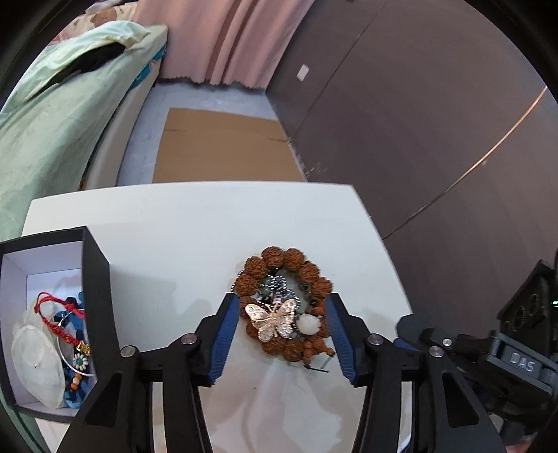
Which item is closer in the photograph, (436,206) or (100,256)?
(100,256)

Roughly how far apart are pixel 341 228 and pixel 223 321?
8.16 inches

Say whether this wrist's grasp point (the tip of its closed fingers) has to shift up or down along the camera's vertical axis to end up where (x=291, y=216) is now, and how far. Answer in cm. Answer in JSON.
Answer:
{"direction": "up", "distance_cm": 6.3}

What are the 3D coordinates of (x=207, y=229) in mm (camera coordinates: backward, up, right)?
(-190, 12, -68)

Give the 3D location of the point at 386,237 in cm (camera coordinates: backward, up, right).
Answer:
(-64.0, 1.5, 34.4)

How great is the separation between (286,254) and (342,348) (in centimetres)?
10.5

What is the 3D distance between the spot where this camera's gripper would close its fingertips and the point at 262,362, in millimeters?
67

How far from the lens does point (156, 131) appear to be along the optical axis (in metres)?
0.80

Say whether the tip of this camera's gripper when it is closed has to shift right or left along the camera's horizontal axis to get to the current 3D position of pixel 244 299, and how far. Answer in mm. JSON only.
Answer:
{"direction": "left", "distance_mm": 27}

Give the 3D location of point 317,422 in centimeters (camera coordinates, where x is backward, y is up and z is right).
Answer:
(-13.8, -15.9, 3.2)

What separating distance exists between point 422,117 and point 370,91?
253 mm

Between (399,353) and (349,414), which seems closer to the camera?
(399,353)

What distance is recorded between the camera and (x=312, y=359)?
0.17 meters

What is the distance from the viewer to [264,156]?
38.53 inches

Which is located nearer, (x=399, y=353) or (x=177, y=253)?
(x=399, y=353)

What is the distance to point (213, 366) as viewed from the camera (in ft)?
0.21

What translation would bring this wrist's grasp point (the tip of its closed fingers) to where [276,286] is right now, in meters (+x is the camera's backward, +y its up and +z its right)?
(-0.043, -0.002, -0.003)

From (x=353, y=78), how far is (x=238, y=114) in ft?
2.33

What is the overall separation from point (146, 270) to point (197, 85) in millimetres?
1574

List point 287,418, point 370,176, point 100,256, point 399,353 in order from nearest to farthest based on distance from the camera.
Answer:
1. point 399,353
2. point 100,256
3. point 287,418
4. point 370,176

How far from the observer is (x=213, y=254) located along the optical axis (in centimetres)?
18.1

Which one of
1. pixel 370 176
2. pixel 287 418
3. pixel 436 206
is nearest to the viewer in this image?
pixel 287 418

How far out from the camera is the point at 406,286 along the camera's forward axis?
1.876 feet

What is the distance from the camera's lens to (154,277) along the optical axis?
150 millimetres

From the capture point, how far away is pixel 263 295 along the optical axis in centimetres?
16.6

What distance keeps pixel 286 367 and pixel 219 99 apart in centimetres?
146.9

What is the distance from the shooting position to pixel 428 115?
440 millimetres
